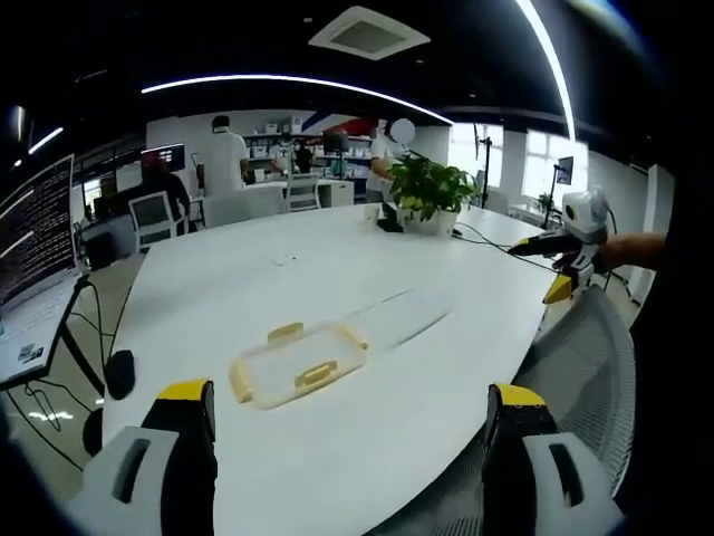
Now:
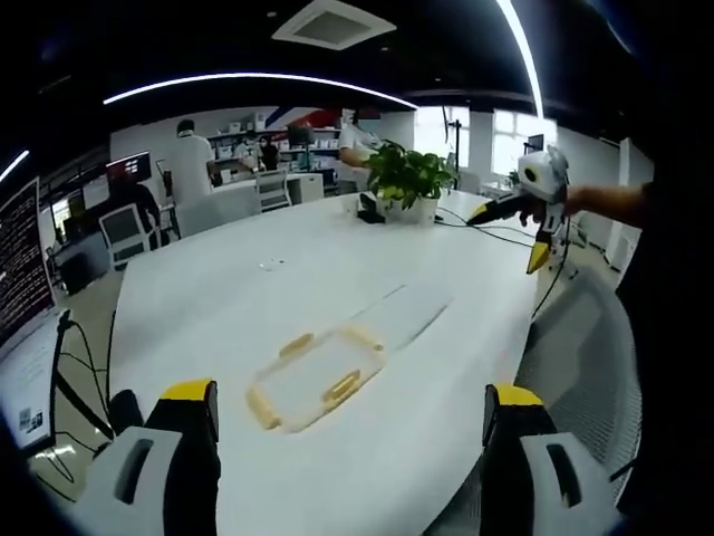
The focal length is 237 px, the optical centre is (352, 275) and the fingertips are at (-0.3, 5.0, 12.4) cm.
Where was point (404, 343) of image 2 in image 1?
[392, 344]
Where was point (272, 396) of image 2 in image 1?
[254, 375]
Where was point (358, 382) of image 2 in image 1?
[336, 372]
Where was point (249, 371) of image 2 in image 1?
[237, 348]
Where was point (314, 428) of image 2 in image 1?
[285, 407]
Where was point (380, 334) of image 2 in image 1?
[369, 334]
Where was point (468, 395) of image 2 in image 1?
[452, 400]
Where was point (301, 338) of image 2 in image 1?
[291, 326]
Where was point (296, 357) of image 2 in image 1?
[284, 344]
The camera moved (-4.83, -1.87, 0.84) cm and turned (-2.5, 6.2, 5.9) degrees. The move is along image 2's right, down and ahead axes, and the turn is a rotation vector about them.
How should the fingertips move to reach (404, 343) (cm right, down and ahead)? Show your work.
Same point in image 1: (392, 344)
Lens distortion: small
With the camera's turn undone = (392, 344) rotated by (2.5, -6.2, -5.9) degrees = (372, 329)
Parallax in x = 372 - 404 = -32 px
Pixels from centre = 372 - 352 = 20 px
Depth = (focal length × move right - pixels from centre × move ahead) / parallax = (237 × (-4.83) - 20 × 0.84) / (-32) = (-1144.71 - 16.8) / (-32) = -1161.51 / (-32) = 36.3 cm
Right of the camera ≈ 8.3 cm
Down from the camera ≈ 10.8 cm
Offset = (right, down, depth) - fingertips = (8.3, 10.8, 36.3) - (-0.3, 5.0, 12.4) = (8.6, 5.8, 23.9) cm
Would closing now pinch that exact spot? no
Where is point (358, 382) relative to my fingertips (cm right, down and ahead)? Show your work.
Same point in image 1: (336, 372)
Lens distortion: small
With the camera's turn undone = (336, 372) rotated by (2.5, -6.2, -5.9) degrees = (320, 364)
Parallax in x = 320 - 358 = -38 px
Pixels from centre = 320 - 352 = -32 px
Depth = (focal length × move right - pixels from centre × move ahead) / parallax = (237 × (-4.83) - (-32) × 0.84) / (-38) = (-1144.71 - (-26.88)) / (-38) = -1117.83 / (-38) = 29.4 cm
Right of the camera ≈ 0.8 cm
Down from the camera ≈ 14.2 cm
Offset = (right, down, depth) - fingertips = (0.8, 14.2, 29.4) - (-0.3, 5.0, 12.4) = (1.1, 9.2, 17.0) cm
Would closing now pinch that exact spot? no
